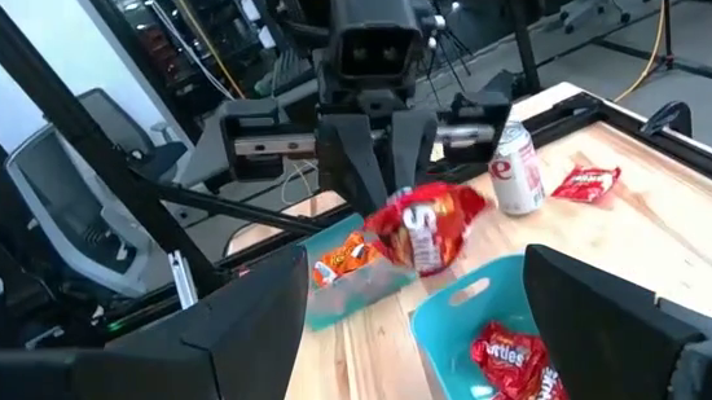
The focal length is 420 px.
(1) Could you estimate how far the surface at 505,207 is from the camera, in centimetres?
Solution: 57.7cm or so.
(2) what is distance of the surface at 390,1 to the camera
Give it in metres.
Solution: Somewhere near 0.238m.
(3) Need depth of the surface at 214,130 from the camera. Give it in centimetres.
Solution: Roughly 144.5cm.
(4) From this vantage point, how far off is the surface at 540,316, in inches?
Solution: Close to 3.7in.
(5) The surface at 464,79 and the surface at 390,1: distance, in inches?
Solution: ~129.2in
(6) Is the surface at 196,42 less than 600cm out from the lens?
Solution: yes
